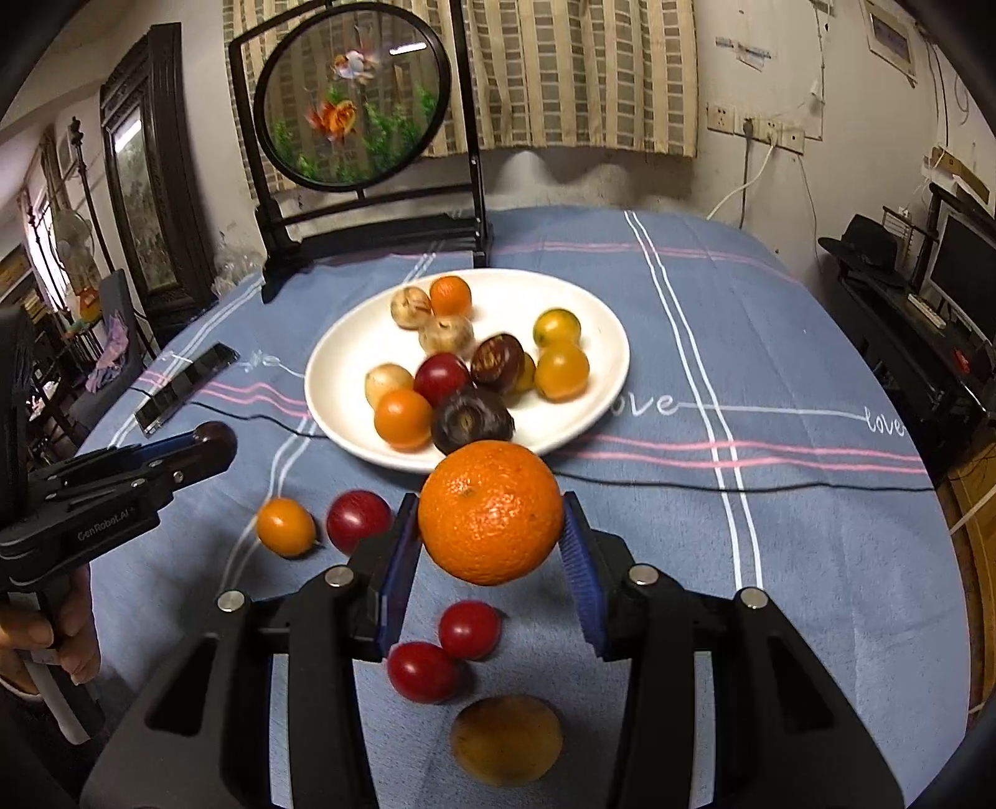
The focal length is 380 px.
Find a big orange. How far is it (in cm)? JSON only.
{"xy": [489, 504], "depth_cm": 9.8}
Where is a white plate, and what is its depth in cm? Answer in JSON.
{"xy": [510, 299], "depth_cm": 37.0}
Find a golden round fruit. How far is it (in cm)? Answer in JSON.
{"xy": [513, 729], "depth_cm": 10.7}
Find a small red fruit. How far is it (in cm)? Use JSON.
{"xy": [358, 515], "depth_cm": 18.6}
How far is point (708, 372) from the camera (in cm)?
27.2
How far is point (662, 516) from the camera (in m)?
0.20
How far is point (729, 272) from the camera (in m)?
0.38
